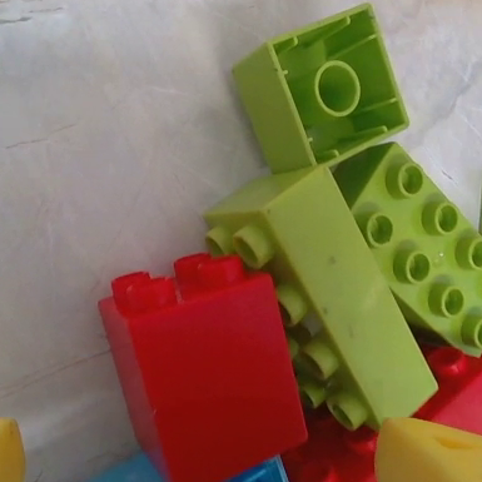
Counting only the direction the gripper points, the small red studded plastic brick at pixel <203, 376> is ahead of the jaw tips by 0.4 in.
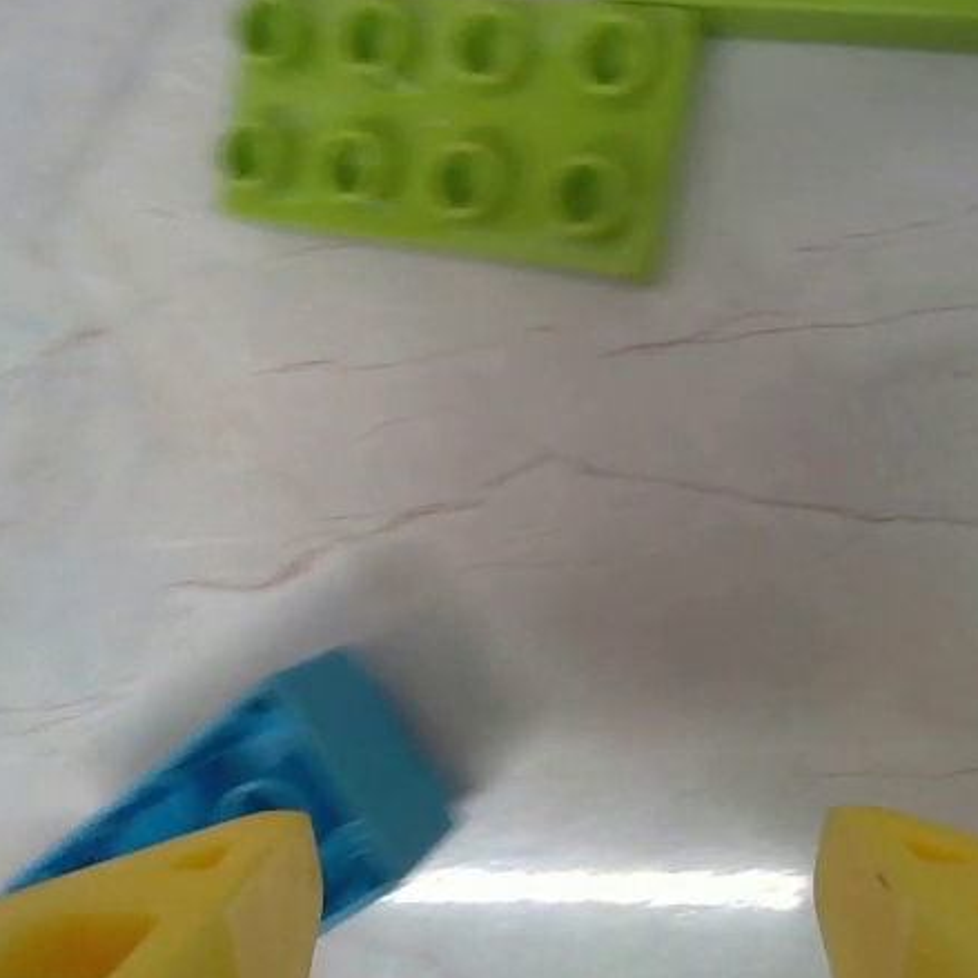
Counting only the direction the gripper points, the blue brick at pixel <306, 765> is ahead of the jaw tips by 0.8 in.
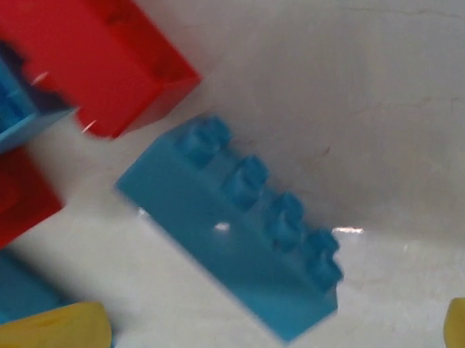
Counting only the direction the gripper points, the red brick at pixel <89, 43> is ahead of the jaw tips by 0.7 in.
